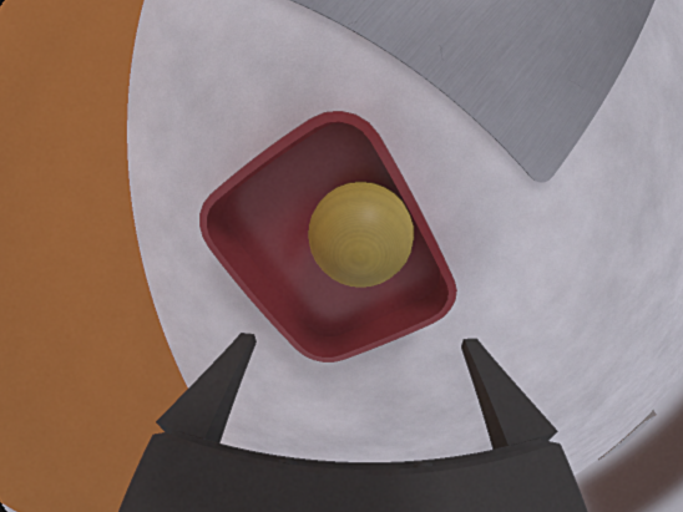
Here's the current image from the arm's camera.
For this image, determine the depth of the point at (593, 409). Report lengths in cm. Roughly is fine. From where the picture was taken, the point at (593, 409) is about 22 centimeters away.
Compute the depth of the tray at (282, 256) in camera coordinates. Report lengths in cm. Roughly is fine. The photo places the tray at (282, 256) at a depth of 14 centimeters.
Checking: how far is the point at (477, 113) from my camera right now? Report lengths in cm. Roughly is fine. From where the picture was taken, the point at (477, 113) is about 10 centimeters away.
